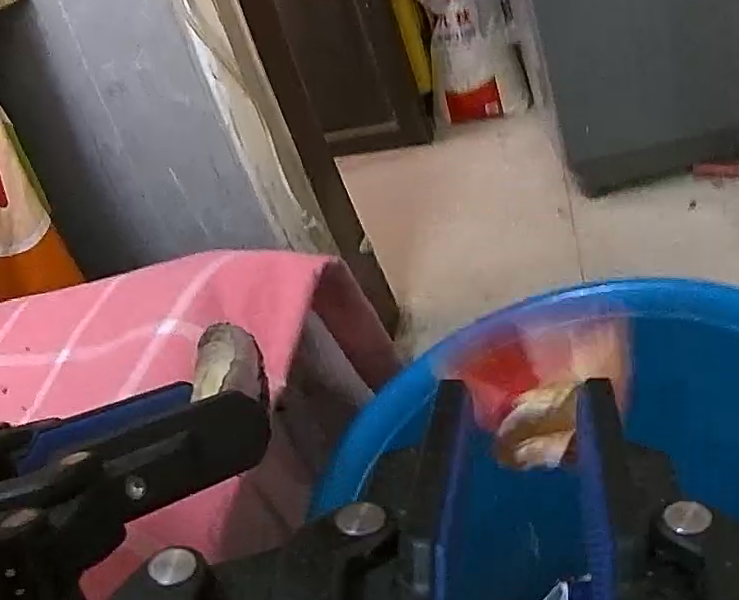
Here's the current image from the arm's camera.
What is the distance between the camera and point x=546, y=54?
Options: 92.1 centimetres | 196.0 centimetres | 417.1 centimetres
92.1 centimetres
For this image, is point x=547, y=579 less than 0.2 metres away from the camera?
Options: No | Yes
No
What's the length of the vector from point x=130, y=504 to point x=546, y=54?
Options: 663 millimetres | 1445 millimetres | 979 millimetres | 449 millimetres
979 millimetres
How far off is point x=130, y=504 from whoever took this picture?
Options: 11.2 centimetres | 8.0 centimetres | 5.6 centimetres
11.2 centimetres
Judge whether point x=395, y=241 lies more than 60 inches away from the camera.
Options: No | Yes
No
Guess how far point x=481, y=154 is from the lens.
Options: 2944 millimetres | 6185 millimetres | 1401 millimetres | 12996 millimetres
1401 millimetres
